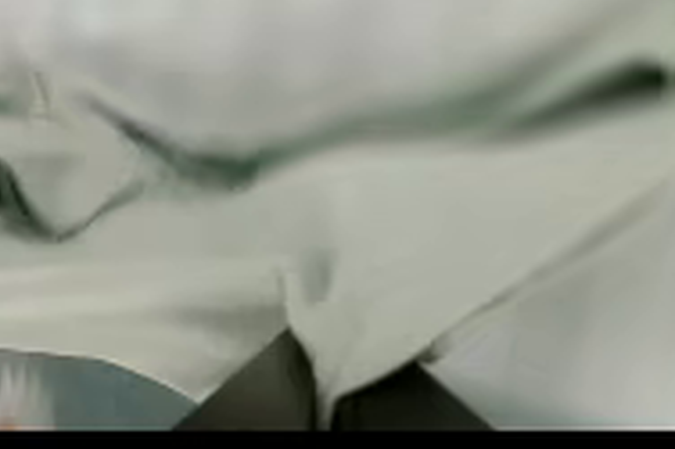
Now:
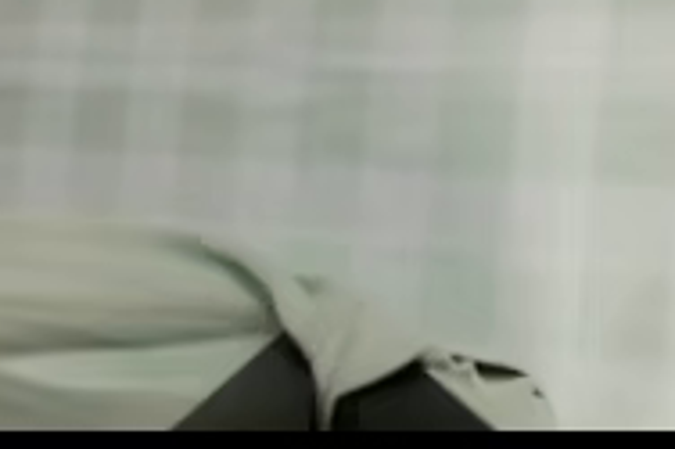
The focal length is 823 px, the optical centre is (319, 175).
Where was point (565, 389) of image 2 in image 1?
out of view
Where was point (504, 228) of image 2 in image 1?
out of view
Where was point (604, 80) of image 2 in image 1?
out of view
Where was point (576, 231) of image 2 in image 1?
out of view
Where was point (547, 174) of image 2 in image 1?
out of view
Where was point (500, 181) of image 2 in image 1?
out of view
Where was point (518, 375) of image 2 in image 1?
out of view
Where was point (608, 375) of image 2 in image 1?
out of view
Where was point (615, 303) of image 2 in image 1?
out of view
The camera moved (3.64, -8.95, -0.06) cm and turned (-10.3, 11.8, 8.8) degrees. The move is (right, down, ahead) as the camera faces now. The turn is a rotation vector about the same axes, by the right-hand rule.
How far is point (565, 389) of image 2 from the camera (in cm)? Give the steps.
In image 1: out of view, so can't triangulate
Depth by eye ≈ 38.5 cm
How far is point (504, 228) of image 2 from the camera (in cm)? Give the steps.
In image 1: out of view, so can't triangulate
Depth by eye ≈ 40.5 cm
